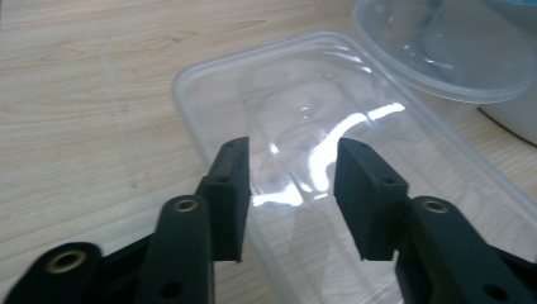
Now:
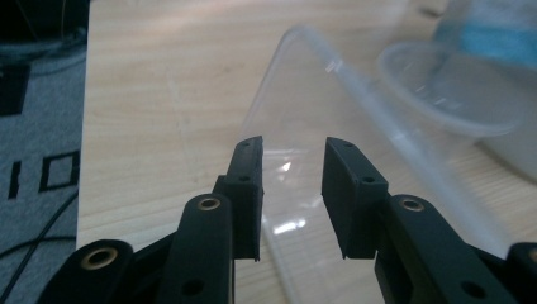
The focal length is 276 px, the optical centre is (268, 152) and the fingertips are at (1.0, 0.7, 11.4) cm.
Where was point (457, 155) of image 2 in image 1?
[454, 123]
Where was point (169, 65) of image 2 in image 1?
[103, 40]
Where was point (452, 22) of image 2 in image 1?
out of view
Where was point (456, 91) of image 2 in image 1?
[452, 47]
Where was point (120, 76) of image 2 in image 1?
[41, 59]
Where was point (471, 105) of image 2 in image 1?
[470, 63]
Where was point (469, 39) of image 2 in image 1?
out of view
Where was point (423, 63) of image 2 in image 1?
[411, 13]
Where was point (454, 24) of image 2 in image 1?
out of view
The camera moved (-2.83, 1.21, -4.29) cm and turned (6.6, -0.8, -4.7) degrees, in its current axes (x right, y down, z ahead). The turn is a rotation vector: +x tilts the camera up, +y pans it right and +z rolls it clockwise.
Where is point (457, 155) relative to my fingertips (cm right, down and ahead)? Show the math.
In image 1: (454, 123)
Lens distortion: small
Corrected for the turn = (454, 123) rotated by (-6.6, 0.8, 4.7) degrees = (460, 170)
Parallax in y = 170 - 155 = 15 px
Pixels from centre = 170 - 152 = 18 px
Depth = (focal length × move down - pixels from centre × move ahead) / parallax = (276 × 1.21 - 18 × (-4.29)) / 15 = (333.96 - (-77.22)) / 15 = 411.18 / 15 = 27.4 cm
Right of the camera ≈ 19.0 cm
Down from the camera ≈ 0.3 cm
From the fingertips = (right, down, depth) - fingertips = (19.0, 0.3, 27.4) - (1.0, 0.7, 11.4) = (18.0, -0.4, 16.0) cm
Between the fingers? no
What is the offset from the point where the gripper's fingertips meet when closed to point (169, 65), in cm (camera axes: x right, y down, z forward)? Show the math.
In image 1: (103, 40)
Lens distortion: small
Corrected for the turn = (103, 40) rotated by (-6.6, 0.8, 4.7) degrees = (123, 64)
Parallax in x = 123 - 169 = -46 px
Pixels from centre = 123 - 268 = -145 px
Depth = (focal length × move right - pixels from centre × move ahead) / parallax = (276 × (-2.83) - (-145) × (-4.29)) / (-46) = (-781.08 - 622.05) / (-46) = -1403.13 / (-46) = 30.5 cm
Right of the camera ≈ -11.0 cm
Down from the camera ≈ -9.7 cm
From the fingertips = (right, down, depth) - fingertips = (-11.0, -9.7, 30.5) - (1.0, 0.7, 11.4) = (-12.0, -10.4, 19.1) cm
Between the fingers? no
